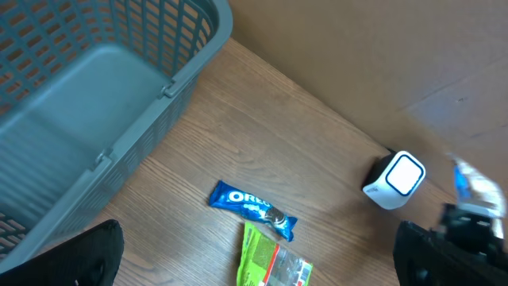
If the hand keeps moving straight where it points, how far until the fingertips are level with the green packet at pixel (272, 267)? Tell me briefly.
270 millimeters or so.
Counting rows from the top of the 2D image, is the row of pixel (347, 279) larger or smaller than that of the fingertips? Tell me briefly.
The row number is larger for pixel (347, 279).
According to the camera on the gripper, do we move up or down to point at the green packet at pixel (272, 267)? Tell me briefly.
Down.
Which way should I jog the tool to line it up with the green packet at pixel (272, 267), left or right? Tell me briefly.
For the green packet at pixel (272, 267), it's right.
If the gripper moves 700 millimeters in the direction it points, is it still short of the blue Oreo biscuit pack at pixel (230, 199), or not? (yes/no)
no
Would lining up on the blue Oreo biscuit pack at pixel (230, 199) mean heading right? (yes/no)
no
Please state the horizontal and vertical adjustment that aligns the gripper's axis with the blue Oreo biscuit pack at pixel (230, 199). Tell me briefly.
The gripper should go 50 millimeters left and 253 millimeters down.
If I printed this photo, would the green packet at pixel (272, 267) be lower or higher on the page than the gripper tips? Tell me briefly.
In the photo, the green packet at pixel (272, 267) appears lower than the gripper tips.
